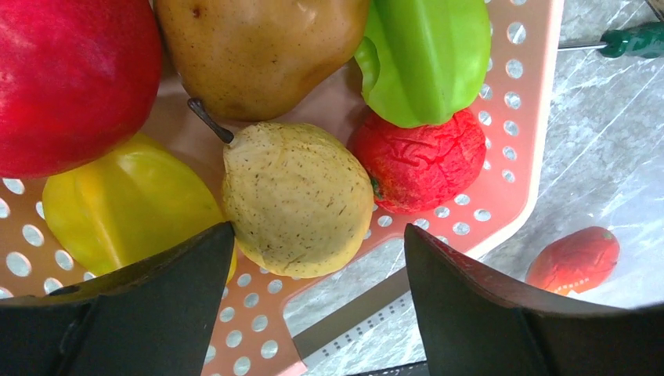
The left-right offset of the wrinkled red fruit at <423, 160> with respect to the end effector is 4.9 centimetres to the right.
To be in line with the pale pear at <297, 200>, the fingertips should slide 0.6 centimetres to the left.
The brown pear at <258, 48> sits 7.8 centimetres from the gripper's fingertips.
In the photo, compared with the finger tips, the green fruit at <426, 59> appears higher.
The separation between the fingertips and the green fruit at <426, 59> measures 8.1 centimetres.
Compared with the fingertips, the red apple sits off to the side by 5.8 centimetres to the left.
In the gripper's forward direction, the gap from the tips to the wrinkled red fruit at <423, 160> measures 3.0 centimetres.
